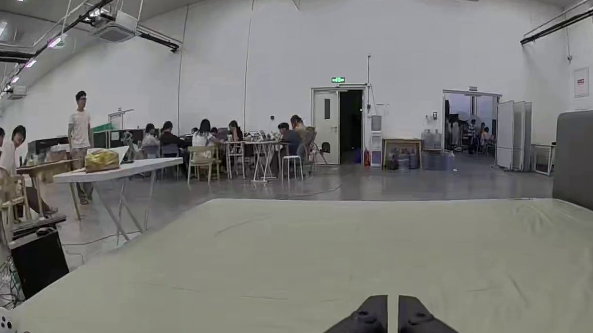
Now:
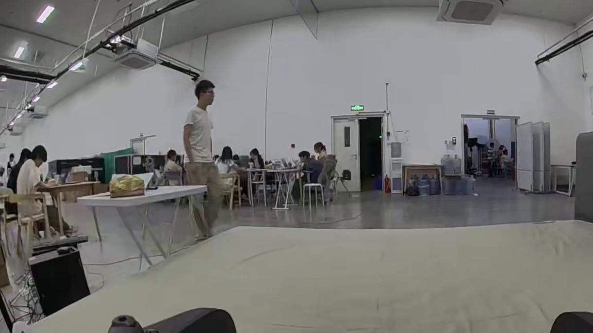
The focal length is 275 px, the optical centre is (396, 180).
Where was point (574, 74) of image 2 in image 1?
[559, 56]
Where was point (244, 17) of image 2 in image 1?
out of view
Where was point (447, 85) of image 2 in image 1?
[430, 60]
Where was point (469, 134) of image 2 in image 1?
[451, 110]
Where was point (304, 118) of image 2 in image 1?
[285, 91]
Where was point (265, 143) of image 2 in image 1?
[244, 115]
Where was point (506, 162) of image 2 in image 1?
[486, 139]
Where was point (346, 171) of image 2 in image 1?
[325, 143]
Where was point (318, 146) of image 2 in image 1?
[294, 119]
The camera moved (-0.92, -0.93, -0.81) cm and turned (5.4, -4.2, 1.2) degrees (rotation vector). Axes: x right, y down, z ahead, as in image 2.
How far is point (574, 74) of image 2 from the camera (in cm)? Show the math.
In image 1: (559, 56)
Lens distortion: too large to triangulate
Depth: about 721.6 cm
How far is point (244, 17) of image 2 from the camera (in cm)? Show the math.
In image 1: out of view, so can't triangulate
Depth: about 648.8 cm
